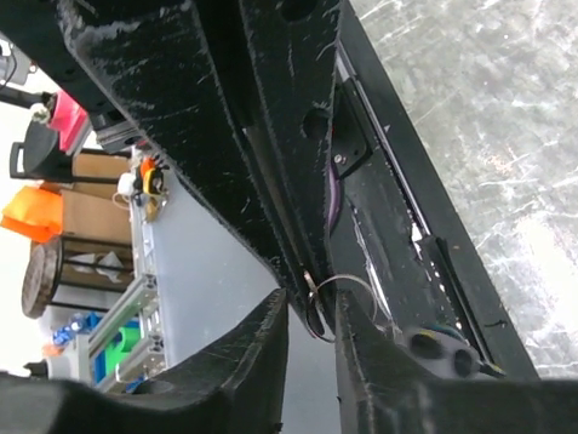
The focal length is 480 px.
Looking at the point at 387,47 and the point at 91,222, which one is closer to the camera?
the point at 387,47

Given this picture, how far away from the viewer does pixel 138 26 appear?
8.2 centimetres

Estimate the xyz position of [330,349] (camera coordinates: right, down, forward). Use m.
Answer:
(0.044, 0.142, 0.503)

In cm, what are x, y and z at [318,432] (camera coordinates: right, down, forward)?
(3.1, 22.6, 48.9)

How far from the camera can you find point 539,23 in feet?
1.326

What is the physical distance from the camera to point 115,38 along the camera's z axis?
8.2cm

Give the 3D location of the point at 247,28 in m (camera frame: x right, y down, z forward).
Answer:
(-0.007, -0.035, 0.091)

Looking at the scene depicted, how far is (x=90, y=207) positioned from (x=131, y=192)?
4.772 ft

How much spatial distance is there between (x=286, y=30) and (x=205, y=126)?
2.7 cm

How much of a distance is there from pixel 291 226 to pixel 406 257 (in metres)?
0.343

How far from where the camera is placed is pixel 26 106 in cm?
132.4

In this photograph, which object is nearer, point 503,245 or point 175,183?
point 503,245

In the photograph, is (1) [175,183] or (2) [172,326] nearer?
(2) [172,326]

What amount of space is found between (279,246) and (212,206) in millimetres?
24

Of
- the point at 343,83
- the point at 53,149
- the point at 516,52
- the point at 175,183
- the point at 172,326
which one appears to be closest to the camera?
the point at 516,52

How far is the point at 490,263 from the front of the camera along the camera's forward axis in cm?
39.0

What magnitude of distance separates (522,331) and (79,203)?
228.0 centimetres

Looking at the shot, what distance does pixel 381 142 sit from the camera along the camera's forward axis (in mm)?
523

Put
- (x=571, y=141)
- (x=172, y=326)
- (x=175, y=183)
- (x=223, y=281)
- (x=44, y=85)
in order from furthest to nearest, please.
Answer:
(x=44, y=85)
(x=175, y=183)
(x=172, y=326)
(x=223, y=281)
(x=571, y=141)

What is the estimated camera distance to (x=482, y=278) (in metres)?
0.394

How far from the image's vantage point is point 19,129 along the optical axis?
101.71 inches

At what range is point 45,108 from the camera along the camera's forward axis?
1.344 m

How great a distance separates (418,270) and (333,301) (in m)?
0.311
